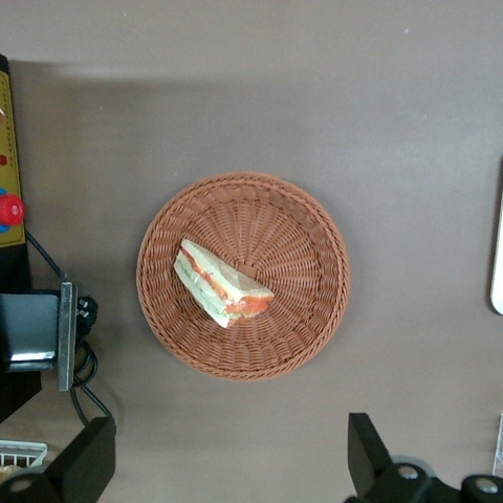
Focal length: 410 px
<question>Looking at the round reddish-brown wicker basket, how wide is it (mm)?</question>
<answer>I'd put it at 296 millimetres.</answer>
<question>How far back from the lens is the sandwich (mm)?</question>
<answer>535 millimetres.</answer>
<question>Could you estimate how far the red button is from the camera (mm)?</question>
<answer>529 millimetres from the camera.</answer>
